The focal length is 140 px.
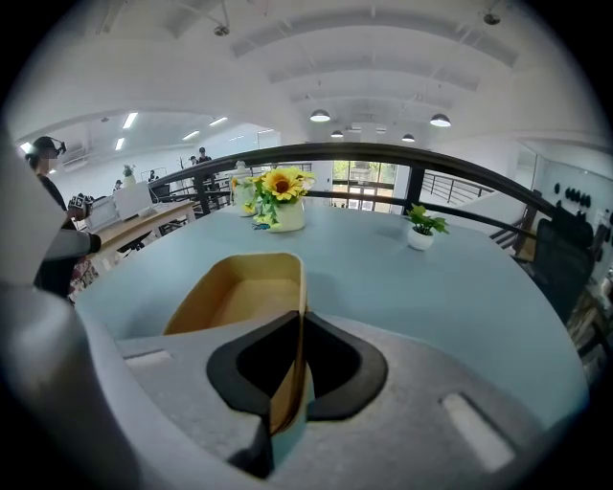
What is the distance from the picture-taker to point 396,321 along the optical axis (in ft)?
0.498

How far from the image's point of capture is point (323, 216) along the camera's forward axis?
0.484m

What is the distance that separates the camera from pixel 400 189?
4.791 m

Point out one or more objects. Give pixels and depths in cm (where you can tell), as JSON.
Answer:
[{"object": "thin wall", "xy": [303, 353]}, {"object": "container", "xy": [244, 298], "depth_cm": 16.7}]

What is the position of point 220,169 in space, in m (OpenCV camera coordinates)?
(-0.544, -0.481, 0.842)

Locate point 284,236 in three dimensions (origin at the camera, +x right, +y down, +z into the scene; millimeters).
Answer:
(-43, -12, 365)

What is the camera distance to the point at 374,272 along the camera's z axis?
238 millimetres

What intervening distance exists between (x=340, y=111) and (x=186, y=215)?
559.5 centimetres

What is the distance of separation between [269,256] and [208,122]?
238.93 inches

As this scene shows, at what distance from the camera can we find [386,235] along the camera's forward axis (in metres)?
0.354

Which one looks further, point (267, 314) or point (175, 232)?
point (175, 232)

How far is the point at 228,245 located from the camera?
33.6 cm

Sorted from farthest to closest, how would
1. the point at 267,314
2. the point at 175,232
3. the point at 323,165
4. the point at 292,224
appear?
1. the point at 323,165
2. the point at 175,232
3. the point at 292,224
4. the point at 267,314

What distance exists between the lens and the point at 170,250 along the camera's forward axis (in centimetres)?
32.1

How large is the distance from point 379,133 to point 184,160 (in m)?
7.239

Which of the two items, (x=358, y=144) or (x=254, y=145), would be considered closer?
(x=358, y=144)

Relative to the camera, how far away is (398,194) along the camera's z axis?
4.876m

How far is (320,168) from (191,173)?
19.716 feet
